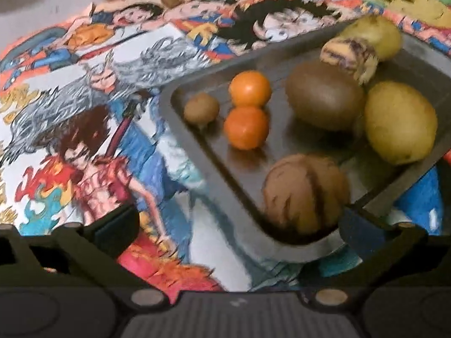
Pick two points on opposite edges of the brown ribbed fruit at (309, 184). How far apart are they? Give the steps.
Physical size ≈ 4.6 cm
Edges: (292, 232), (320, 155)
Size in pixels = √((320 − 292)² + (232 − 155)²) = 82 px
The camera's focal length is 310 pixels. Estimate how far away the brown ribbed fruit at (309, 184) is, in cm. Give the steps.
Distance from the camera = focal length × physical size ÷ size in pixels = 310 × 4.6 ÷ 82 = 17.4 cm
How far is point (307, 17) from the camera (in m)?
0.392
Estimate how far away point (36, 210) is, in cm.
19.5
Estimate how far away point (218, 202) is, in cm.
19.0
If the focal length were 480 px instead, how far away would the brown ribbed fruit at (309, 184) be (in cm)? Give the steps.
Distance from the camera = focal length × physical size ÷ size in pixels = 480 × 4.6 ÷ 82 = 26.9 cm
